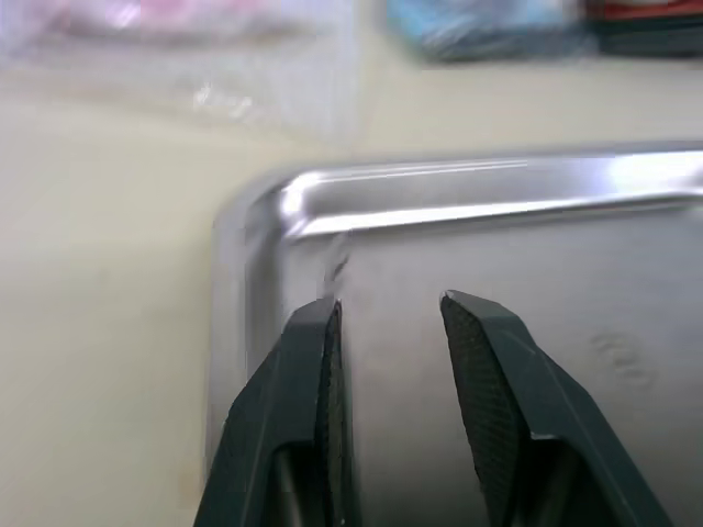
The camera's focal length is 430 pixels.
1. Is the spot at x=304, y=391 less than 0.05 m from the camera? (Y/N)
N
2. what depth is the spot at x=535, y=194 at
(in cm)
23.7
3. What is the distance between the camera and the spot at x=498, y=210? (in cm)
23.2
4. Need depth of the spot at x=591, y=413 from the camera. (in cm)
6.1
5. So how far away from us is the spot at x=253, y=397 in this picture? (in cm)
6.5
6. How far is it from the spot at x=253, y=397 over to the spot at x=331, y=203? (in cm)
15.2
